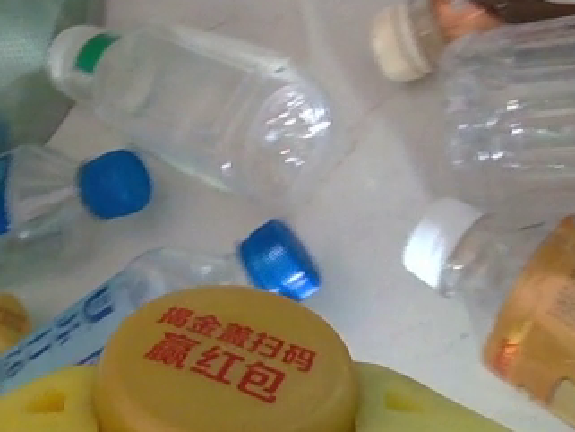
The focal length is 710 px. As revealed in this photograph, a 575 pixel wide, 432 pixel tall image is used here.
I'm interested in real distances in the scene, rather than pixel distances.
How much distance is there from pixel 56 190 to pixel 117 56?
0.069 m

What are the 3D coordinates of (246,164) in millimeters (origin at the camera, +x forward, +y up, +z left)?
(283, 21, 17)

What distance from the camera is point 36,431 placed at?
0.242 feet

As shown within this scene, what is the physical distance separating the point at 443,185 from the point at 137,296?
5.08 inches

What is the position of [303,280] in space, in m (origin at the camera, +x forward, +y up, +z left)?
(0.264, -0.023, -0.005)

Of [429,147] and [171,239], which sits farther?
[171,239]

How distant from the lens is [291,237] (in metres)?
0.269

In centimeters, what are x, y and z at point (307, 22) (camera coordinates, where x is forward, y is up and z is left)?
(34.3, 9.5, -1.0)

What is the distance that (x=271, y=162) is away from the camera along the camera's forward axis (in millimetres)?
291

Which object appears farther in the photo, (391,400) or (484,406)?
(484,406)

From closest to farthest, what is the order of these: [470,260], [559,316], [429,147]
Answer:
[559,316] < [470,260] < [429,147]

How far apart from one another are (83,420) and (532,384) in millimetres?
166

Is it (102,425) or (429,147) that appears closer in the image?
(102,425)

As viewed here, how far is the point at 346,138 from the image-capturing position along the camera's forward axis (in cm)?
31.5

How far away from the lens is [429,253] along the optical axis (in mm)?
241

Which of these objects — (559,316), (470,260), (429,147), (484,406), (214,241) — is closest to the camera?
(559,316)

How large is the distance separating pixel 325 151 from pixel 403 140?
0.033m

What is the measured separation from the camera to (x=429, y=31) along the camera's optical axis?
27.8cm

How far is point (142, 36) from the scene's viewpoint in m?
0.308

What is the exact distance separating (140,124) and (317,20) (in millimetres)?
106

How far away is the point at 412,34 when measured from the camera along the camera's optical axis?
0.281 m

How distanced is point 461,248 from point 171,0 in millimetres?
236

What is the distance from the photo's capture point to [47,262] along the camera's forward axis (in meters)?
0.336
